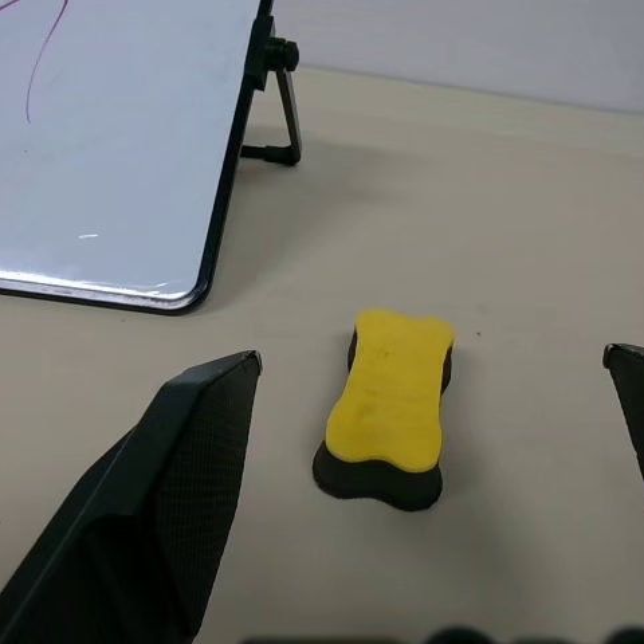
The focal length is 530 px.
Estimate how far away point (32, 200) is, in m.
0.23
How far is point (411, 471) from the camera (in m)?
0.16
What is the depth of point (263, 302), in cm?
24.1
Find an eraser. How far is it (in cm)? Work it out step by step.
Position in the image: (388, 403)
Opposite edges: (337, 400), (440, 419)
Apparent span = sqrt((440 - 337)**2 + (419 - 400)**2) = 105 px
Physical span ~ 3.4 cm
Depth = focal length * physical span / apparent span = 530 * 3.4 / 105 = 17.2 cm
